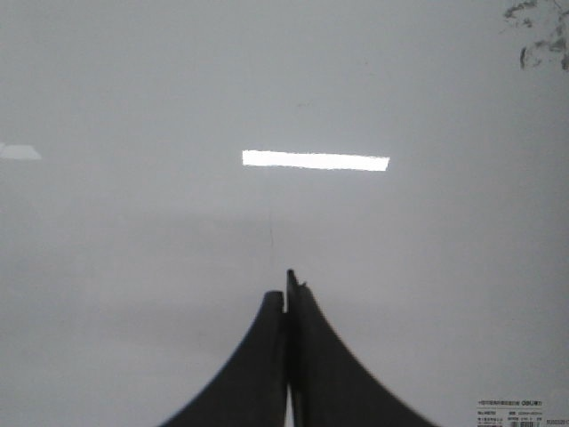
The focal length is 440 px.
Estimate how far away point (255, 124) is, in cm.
31.3
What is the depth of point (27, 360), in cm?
32.1
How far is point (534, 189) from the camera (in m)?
0.306
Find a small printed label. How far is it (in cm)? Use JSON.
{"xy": [520, 414], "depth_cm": 30.5}
